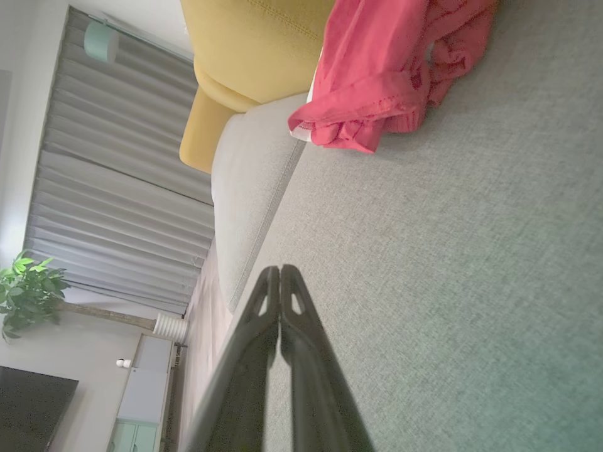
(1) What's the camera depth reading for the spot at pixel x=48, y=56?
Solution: 9.7 feet
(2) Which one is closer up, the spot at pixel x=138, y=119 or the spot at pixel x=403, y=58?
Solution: the spot at pixel x=403, y=58
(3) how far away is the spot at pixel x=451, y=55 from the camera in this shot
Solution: 0.6 feet
